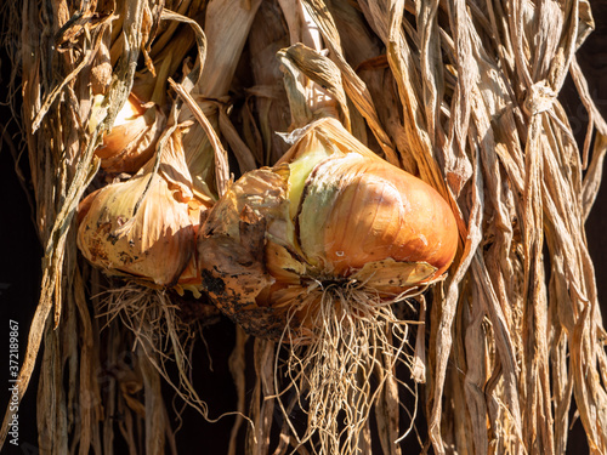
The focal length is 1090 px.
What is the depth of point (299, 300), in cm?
47.4
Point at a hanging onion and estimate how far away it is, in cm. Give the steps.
Pixel: (322, 233)
Edge pixels: (200, 265), (443, 202)
Apparent size = sqrt((443 - 200)^2 + (265 - 202)^2) = 251 px
Actual size ≈ 10.5 cm
Distance = focal length * actual size / apparent size = 1090 * 10.5 / 251 = 45.6 cm
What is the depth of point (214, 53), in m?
0.543
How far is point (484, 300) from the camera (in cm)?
48.9
